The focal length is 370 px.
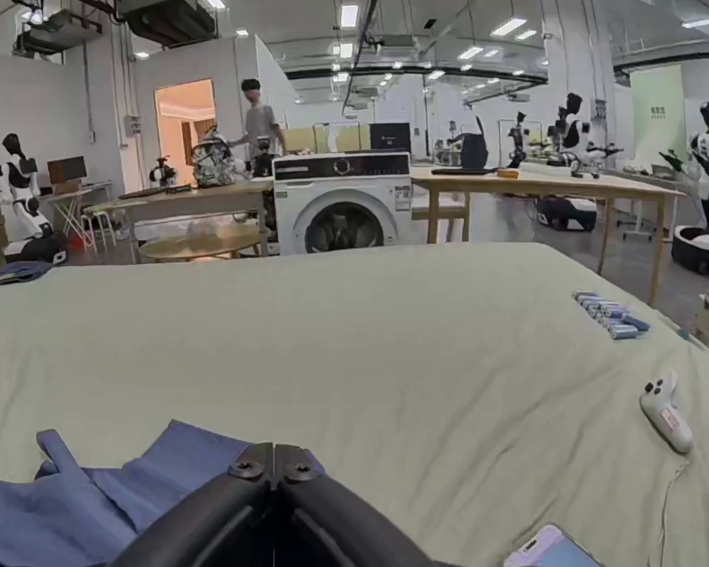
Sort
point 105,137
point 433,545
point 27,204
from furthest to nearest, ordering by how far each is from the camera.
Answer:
point 105,137 → point 27,204 → point 433,545

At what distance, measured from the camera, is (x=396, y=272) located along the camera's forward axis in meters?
0.938

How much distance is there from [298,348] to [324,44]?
30.655 feet

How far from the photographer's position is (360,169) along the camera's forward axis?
4.976ft

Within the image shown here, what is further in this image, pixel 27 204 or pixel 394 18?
pixel 394 18

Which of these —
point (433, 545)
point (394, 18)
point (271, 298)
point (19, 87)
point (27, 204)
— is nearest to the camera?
point (433, 545)

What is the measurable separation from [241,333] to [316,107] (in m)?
8.625

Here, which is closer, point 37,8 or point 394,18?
point 37,8

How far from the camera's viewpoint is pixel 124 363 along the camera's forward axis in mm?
523

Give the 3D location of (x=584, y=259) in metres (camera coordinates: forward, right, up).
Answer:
(2.989, 2.110, 0.214)

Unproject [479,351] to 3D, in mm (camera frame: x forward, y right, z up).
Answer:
(578, 206, -108)

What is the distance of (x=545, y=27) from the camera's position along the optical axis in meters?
5.253

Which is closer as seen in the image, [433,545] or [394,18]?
[433,545]

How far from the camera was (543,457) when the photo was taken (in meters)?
0.362

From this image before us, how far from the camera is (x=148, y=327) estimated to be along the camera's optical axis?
2.128ft

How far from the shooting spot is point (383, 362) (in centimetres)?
55.7

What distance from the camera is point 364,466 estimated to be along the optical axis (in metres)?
0.370

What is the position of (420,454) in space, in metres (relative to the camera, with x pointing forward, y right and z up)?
(0.384, 0.080, -0.188)

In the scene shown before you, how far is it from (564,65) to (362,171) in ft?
20.536

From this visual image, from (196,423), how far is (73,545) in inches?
8.65

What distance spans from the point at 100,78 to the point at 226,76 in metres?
2.252

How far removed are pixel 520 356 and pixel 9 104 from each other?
622.3 cm

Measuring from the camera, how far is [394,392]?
0.489 meters
